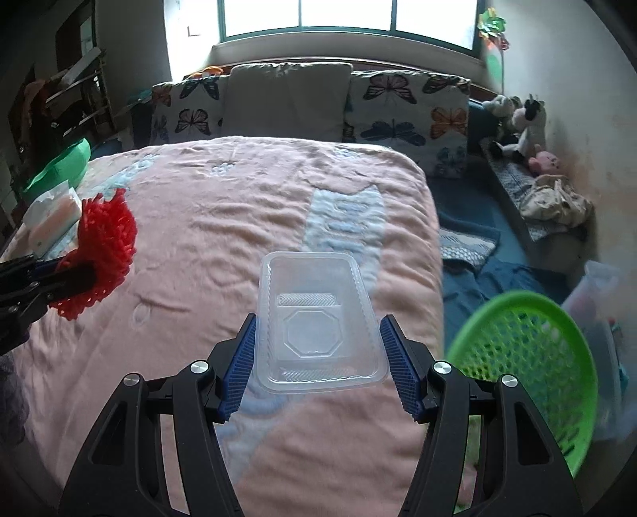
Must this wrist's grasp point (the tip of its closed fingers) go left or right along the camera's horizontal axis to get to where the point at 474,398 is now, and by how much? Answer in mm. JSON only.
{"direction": "right", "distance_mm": 50}

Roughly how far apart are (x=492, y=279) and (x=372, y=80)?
2.841ft

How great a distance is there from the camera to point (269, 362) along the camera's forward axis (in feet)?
0.353

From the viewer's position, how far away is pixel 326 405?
0.156 metres

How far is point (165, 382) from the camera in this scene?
66 millimetres

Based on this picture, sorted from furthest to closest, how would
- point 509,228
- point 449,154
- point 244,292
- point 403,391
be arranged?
point 449,154
point 509,228
point 244,292
point 403,391

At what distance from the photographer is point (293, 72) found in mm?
828

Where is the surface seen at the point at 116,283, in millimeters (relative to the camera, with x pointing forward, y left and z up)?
(118, 133, -18)

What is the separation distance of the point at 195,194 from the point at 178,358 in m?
0.246

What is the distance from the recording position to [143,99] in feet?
3.278

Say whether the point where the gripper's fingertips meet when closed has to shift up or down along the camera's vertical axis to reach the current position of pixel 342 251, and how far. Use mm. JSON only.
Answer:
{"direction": "up", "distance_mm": 41}

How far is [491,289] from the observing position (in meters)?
0.555

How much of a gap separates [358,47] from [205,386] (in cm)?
189.4

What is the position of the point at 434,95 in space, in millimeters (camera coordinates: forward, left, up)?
(776, -474, 669)

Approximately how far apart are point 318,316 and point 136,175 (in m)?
0.521

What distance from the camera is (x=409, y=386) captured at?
74 mm

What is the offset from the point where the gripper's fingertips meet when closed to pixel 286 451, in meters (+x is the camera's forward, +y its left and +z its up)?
(0.003, 0.025, -0.102)

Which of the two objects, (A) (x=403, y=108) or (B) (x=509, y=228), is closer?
(B) (x=509, y=228)

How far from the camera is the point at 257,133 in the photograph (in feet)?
3.192

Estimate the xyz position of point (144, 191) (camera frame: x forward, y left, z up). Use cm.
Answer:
(34.6, 31.5, 11.5)

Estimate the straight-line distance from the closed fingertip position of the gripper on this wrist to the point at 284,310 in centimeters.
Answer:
2.2

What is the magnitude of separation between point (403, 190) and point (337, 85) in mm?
797

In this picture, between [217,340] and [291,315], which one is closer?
[291,315]

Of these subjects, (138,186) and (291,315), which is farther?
(138,186)

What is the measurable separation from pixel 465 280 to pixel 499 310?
1.442 feet

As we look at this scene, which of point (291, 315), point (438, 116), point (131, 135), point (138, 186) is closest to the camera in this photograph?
point (291, 315)

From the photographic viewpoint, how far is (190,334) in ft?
0.621
